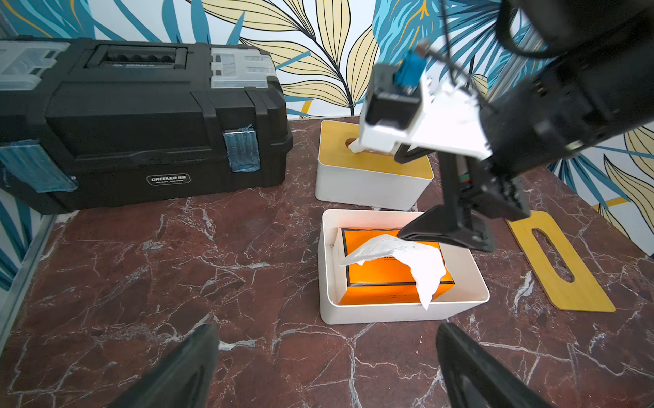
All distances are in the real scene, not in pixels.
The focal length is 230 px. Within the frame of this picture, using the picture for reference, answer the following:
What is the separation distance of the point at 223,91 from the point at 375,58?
44.4 cm

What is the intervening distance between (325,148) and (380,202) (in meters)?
0.152

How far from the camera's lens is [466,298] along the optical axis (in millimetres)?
320

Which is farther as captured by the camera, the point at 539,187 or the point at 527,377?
the point at 539,187

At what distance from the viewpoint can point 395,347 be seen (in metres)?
0.327

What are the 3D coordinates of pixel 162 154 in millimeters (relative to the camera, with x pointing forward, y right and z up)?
(333, -238, 67)

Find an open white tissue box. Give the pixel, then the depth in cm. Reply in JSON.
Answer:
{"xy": [371, 315], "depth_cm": 31.1}

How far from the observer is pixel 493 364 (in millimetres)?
69

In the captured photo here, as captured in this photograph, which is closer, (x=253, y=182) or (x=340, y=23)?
(x=253, y=182)

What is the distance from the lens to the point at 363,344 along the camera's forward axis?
0.324 meters

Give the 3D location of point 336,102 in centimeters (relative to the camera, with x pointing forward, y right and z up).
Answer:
(65.9, 2.7, 27.2)

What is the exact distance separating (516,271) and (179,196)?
639 mm

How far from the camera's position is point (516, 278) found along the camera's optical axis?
1.389 ft

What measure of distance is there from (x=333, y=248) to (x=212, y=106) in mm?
259

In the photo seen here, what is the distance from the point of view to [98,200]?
0.368 metres

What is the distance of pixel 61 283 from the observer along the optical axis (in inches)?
12.44

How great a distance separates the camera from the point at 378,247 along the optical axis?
0.974 feet

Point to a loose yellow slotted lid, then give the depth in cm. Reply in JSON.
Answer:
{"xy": [562, 269], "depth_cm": 45.1}

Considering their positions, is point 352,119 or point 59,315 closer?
point 59,315
